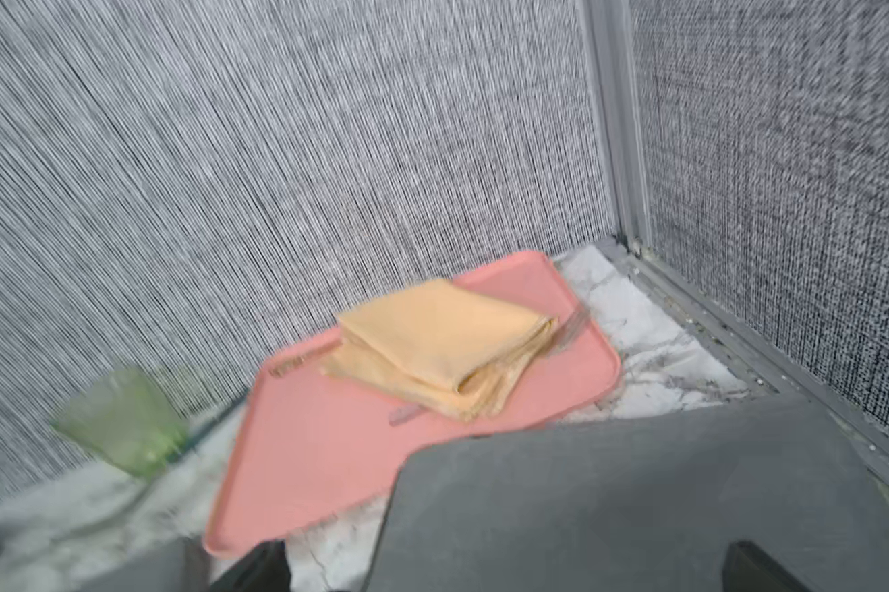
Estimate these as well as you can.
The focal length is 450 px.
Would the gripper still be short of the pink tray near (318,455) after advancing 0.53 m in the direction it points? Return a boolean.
False
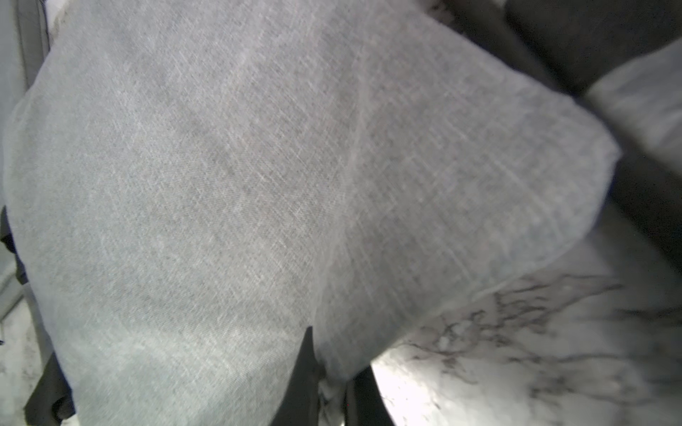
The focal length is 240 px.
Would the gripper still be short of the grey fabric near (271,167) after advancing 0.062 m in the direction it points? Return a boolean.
False
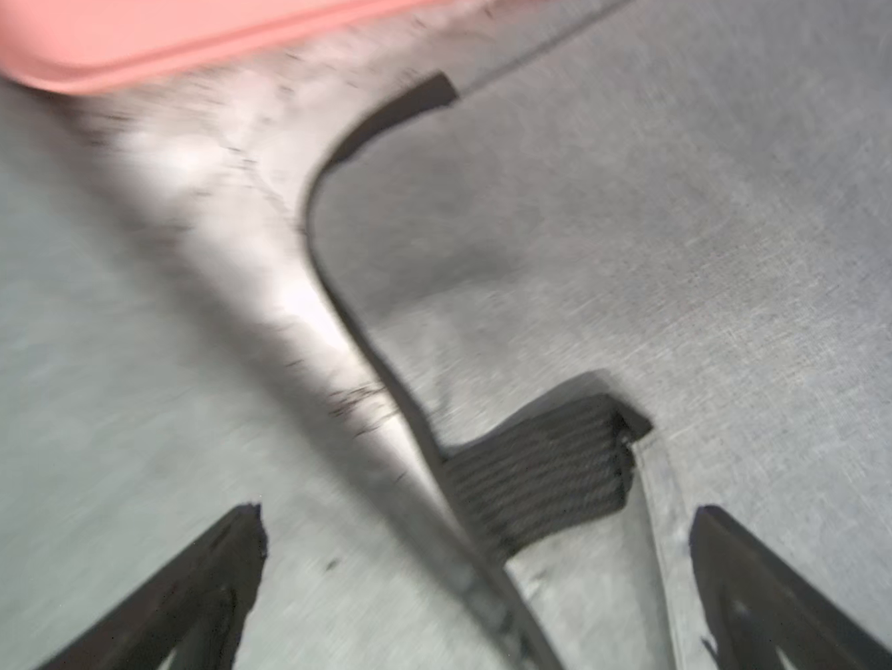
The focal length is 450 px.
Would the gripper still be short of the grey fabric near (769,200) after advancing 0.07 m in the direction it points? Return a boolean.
True
